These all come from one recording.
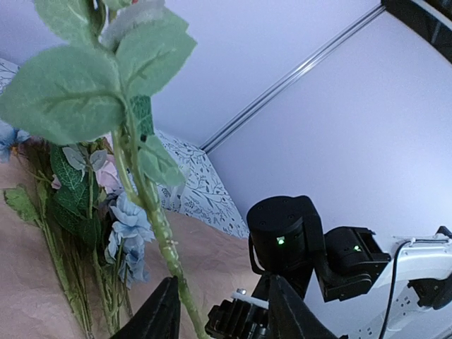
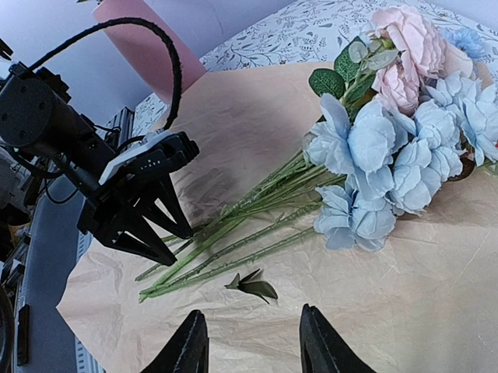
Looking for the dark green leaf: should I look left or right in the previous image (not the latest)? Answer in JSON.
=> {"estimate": "left"}
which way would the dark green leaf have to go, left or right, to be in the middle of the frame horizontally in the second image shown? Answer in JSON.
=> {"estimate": "left"}
